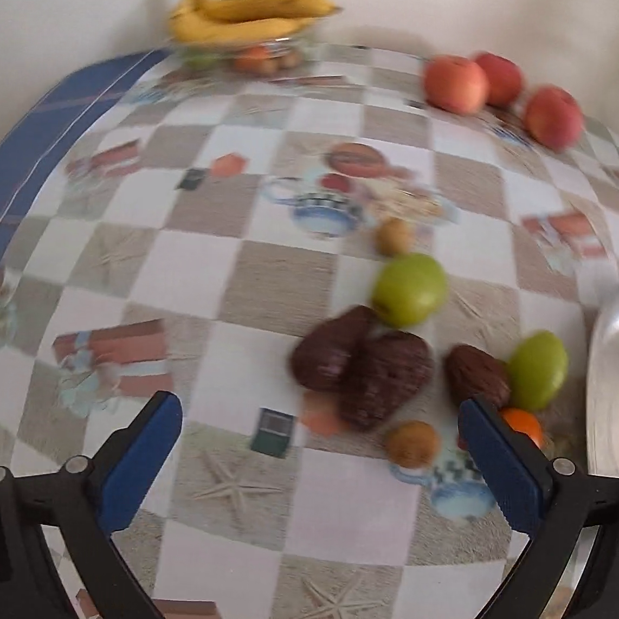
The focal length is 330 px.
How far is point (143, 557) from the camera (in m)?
0.123
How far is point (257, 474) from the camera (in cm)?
15.2
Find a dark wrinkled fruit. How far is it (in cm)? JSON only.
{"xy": [322, 355], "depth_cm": 15.3}
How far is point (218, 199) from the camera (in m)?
0.232
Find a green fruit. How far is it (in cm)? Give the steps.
Location: (409, 292)
Edges: (387, 263), (428, 315)
Apparent size = √((428 - 387)² + (315 - 263)²) = 66 px
True size ≈ 3.5 cm
Depth = focal length × true size / apparent size = 330 × 3.5 / 66 = 17.5 cm
